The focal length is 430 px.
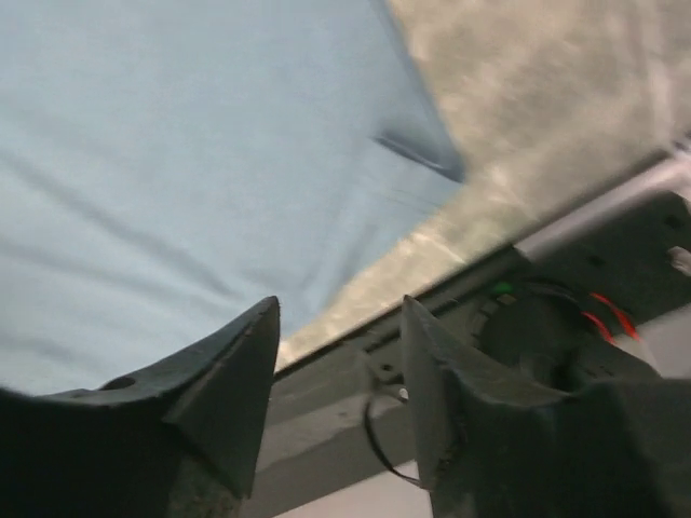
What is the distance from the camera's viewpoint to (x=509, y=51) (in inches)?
7.85

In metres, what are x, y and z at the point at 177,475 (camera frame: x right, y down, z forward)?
(-0.029, 0.036, 0.069)

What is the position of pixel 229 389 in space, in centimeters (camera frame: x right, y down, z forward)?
(-2.8, 3.0, 9.5)

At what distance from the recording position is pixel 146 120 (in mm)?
238

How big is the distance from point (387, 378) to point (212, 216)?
0.512ft

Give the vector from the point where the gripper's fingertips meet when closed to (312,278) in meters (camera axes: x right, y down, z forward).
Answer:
(-0.021, -0.004, 0.120)

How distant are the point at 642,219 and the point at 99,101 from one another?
0.30m

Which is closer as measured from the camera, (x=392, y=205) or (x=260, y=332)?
(x=260, y=332)

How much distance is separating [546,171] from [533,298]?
68mm

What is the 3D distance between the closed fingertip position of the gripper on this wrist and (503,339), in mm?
106

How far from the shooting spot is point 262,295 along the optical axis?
0.916 feet

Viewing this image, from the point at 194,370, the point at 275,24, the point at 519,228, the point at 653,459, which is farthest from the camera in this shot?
the point at 519,228

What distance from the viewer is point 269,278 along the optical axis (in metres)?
0.27

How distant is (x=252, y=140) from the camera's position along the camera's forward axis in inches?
9.23

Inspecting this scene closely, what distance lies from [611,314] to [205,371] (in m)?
0.24

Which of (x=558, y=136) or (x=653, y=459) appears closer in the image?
(x=653, y=459)

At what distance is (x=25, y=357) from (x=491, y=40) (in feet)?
1.32

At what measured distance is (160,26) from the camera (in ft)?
0.70

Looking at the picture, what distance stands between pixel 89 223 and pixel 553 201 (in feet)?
0.93

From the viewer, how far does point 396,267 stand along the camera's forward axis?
0.845ft

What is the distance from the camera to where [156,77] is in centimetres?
22.6

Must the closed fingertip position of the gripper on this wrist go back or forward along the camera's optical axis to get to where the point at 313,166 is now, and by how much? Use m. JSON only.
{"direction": "forward", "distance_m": 0.088}

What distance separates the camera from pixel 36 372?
34.3cm

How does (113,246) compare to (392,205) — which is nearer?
(392,205)

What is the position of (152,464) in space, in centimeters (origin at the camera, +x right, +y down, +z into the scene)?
(-2.9, 3.0, 6.1)

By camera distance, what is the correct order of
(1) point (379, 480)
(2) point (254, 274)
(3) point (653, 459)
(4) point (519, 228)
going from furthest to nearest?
(1) point (379, 480), (2) point (254, 274), (4) point (519, 228), (3) point (653, 459)

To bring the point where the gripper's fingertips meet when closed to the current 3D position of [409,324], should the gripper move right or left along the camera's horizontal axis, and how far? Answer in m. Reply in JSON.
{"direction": "right", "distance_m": 0.022}
